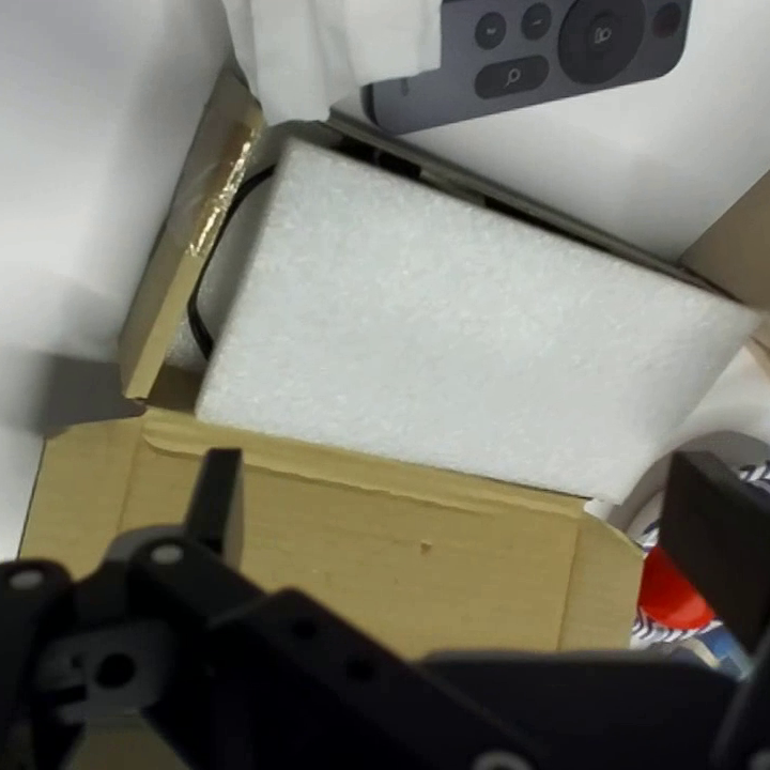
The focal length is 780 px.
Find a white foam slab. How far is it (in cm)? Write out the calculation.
Pixel: (445, 340)
Opposite edges: (442, 466), (521, 223)
Size in the image = sqrt((521 - 442)^2 + (466 - 223)^2) = 256 px
Actual size ≈ 11.2 cm
Distance = focal length * actual size / size in the image = 780 * 11.2 / 256 = 34.1 cm
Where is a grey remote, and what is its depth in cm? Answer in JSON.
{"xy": [535, 51], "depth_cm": 31.3}
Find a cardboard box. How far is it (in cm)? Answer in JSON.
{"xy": [463, 563], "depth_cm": 37.5}
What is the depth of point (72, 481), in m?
0.287
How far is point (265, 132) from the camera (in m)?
0.279
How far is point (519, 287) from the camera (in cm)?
31.5
